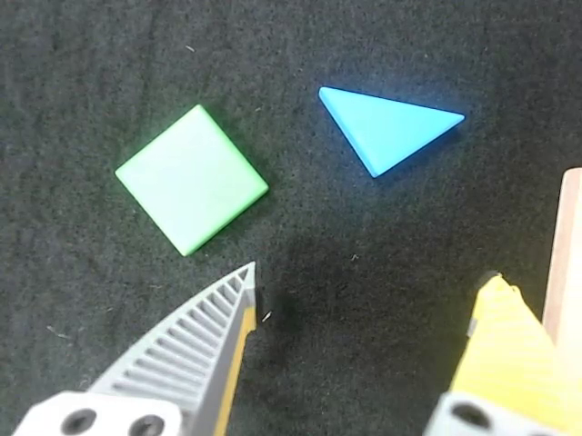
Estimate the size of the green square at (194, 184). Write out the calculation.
True span ≈ 3.5 cm
Edges: (156, 138), (227, 223)
Span in pixels = √((227 - 156)² + (223 - 138)²) = 111 px
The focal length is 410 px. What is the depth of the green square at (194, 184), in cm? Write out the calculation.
Depth = focal length · true span / span in pixels = 410 · 3.5 / 111 = 12.9 cm
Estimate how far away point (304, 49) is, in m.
0.142
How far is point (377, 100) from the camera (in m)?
0.134
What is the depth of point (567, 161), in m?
0.142
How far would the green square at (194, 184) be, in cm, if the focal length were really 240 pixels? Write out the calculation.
Depth = focal length · true span / span in pixels = 240 · 3.5 / 111 = 7.6 cm
